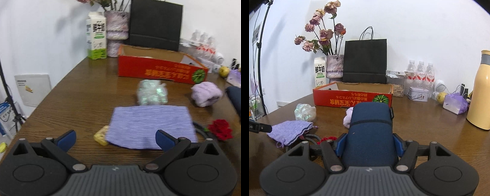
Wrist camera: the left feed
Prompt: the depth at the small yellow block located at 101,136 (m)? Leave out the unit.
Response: 0.179

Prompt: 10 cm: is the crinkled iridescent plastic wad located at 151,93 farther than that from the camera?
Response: yes

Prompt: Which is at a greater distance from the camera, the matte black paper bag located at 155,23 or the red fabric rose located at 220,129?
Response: matte black paper bag

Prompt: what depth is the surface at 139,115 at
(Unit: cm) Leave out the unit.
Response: 22.2

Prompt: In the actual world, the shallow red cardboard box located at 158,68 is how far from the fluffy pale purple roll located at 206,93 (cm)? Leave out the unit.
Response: 17.1

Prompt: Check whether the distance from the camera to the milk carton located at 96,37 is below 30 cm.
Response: no

